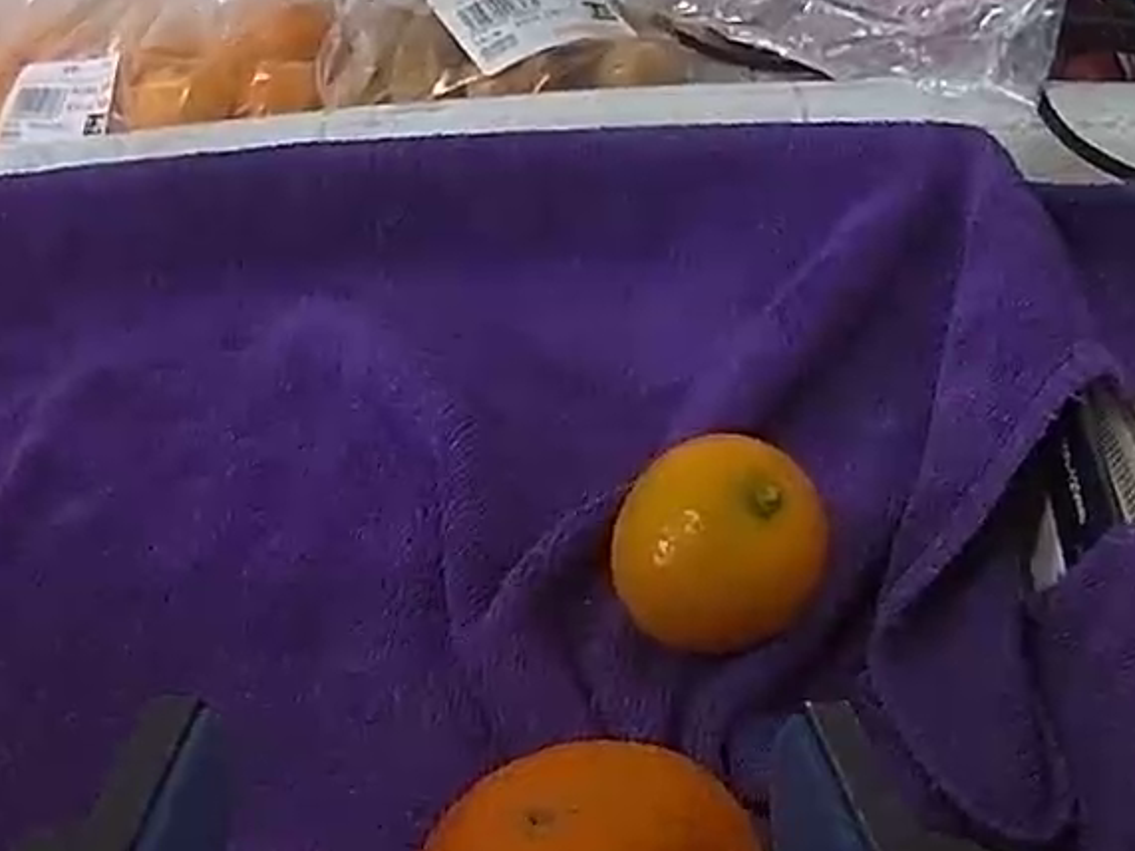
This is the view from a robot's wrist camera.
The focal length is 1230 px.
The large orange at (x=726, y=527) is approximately 3.3cm in width.
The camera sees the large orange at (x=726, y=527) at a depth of 17.5cm.
